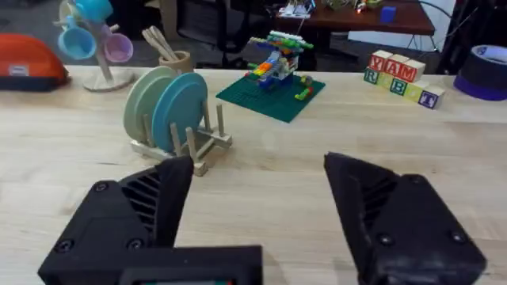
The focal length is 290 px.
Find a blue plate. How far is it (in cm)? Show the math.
Location: (178, 109)
Opposite edges: (161, 148), (197, 75)
Span in pixels = √((197 - 161)² + (148 - 75)²) = 81 px
Physical span ≈ 11.0 cm
Distance = focal length × physical span / span in pixels = 290 × 11.0 / 81 = 39.4 cm
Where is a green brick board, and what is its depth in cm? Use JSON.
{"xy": [273, 102], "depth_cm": 54.1}
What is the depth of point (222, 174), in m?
0.399
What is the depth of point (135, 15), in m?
2.874
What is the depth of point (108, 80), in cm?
59.8
